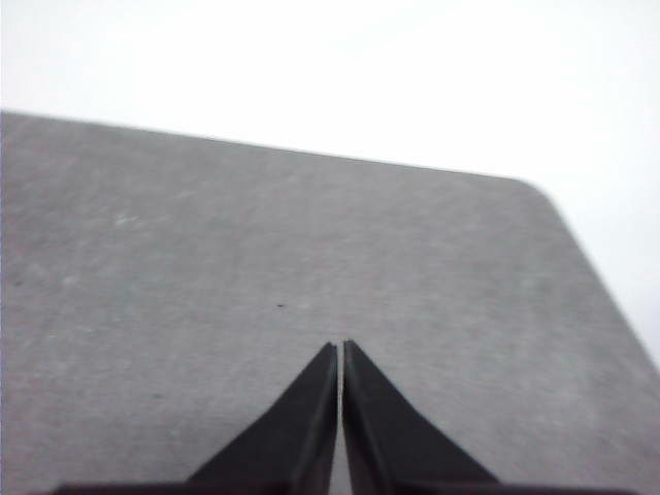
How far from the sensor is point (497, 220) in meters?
0.61

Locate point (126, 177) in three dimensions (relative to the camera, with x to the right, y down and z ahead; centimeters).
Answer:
(-24.5, -7.9, 54.0)

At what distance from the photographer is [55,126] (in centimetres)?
59.1

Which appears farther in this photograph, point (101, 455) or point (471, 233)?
point (471, 233)

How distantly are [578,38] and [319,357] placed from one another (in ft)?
1.99

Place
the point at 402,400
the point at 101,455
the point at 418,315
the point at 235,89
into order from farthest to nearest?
the point at 235,89 > the point at 418,315 > the point at 101,455 > the point at 402,400

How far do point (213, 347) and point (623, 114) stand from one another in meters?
0.60

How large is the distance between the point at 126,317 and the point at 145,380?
0.218 ft

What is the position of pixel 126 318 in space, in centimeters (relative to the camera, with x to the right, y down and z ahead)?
(-18.0, 6.1, 39.6)

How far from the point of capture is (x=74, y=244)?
17.67 inches

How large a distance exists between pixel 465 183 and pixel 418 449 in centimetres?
63.0

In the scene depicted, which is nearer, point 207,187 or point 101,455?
point 101,455

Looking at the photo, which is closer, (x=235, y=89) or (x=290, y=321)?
(x=290, y=321)

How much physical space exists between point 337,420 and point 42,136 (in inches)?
23.96

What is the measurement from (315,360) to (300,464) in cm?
4.3

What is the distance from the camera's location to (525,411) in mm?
396

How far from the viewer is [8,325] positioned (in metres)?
0.37

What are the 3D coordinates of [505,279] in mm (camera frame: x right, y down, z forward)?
(186, 38, 522)

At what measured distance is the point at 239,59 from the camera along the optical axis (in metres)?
0.57

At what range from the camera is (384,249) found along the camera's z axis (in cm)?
52.5

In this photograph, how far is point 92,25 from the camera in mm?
539

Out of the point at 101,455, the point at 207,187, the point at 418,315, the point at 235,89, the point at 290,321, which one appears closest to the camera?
the point at 101,455

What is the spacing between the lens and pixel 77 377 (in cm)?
34.9
